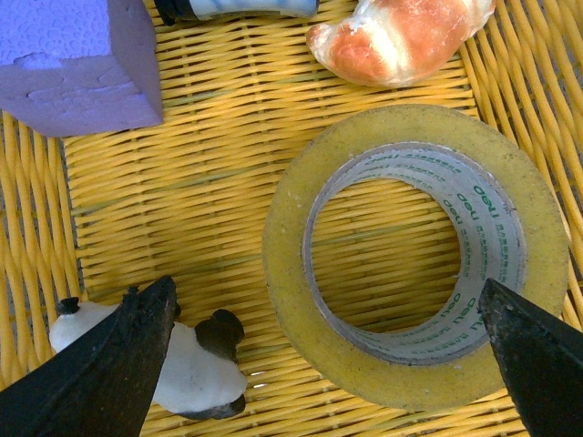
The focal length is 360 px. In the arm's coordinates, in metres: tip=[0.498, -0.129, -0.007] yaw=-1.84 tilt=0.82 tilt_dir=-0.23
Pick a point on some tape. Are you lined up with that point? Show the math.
Tape: at (290, 273)
Spot straight below the gripper: (321, 299)
Gap right in the image ≈ -0.011 m
Gap up in the image ≈ 0.008 m
Image right, in the arm's axes = (cos(yaw), sin(yaw)) = (cos(-1.84), sin(-1.84)) = (-0.266, -0.964)
Image up, in the arm's axes = (-sin(yaw), cos(yaw)) = (0.964, -0.266)
Move = gap right × image right + gap up × image up = -0.011 × (-0.266, -0.964) + 0.008 × (0.964, -0.266) = (0.011, 0.008) m
Target = tip + move = (0.498, -0.129) + (0.011, 0.008) = (0.509, -0.121) m
Distance to move = √(0.011² + 0.008²) = 0.014 m
Lined up (within 0.02 m)? 0.014 < 0.02, so yes
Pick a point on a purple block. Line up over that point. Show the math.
Purple block: at (73, 63)
Spot straight below the gripper: (321, 299)
Gap right in the image ≈ -0.089 m
Gap up in the image ≈ 0.078 m
Image right, in the arm's axes = (cos(yaw), sin(yaw)) = (cos(-1.84), sin(-1.84)) = (-0.266, -0.964)
Image up, in the arm's axes = (-sin(yaw), cos(yaw)) = (0.964, -0.266)
Move = gap right × image right + gap up × image up = -0.089 × (-0.266, -0.964) + 0.078 × (0.964, -0.266) = (0.099, 0.065) m
Target = tip + move = (0.498, -0.129) + (0.099, 0.065) = (0.597, -0.064) m
Distance to move = √(0.099² + 0.065²) = 0.118 m
Lined up already (within 0.02 m)? 0.118 ≥ 0.02, so no
